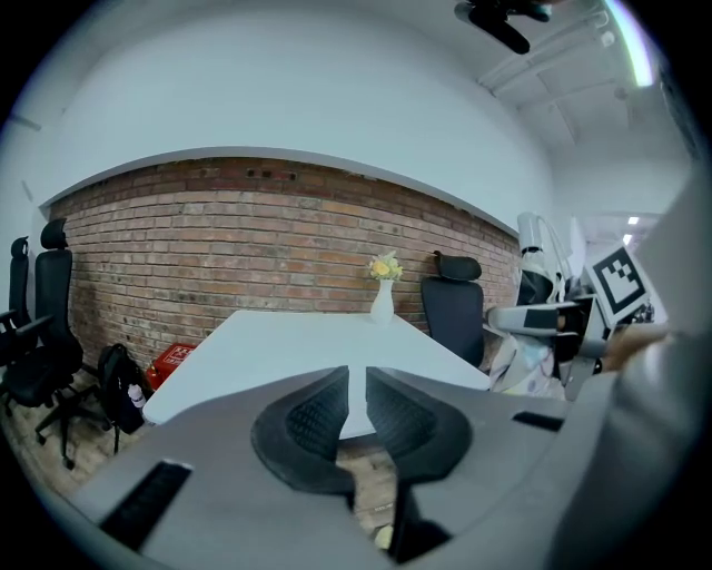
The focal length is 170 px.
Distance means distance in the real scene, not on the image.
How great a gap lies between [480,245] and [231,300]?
1.620m

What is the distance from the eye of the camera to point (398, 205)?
844mm

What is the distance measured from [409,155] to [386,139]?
0.134 metres

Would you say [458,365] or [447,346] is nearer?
[458,365]

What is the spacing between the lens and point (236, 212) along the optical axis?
636 millimetres

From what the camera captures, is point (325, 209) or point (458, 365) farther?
point (325, 209)

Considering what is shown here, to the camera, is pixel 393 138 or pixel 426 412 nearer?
pixel 426 412

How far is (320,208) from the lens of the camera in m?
0.741

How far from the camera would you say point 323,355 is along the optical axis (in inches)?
18.28

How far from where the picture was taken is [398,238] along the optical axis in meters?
0.878

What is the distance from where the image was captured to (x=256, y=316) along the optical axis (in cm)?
67.2

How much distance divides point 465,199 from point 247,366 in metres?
1.225

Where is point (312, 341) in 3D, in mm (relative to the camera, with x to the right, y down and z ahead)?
(-147, 189, 540)

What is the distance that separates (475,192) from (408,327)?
91.2 cm

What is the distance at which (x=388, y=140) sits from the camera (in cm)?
62.7

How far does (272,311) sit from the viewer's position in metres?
0.756

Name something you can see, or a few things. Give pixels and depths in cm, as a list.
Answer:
- white vase (383, 300): 74.5 cm

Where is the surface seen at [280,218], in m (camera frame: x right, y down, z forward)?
(-0.340, -0.303, 0.699)
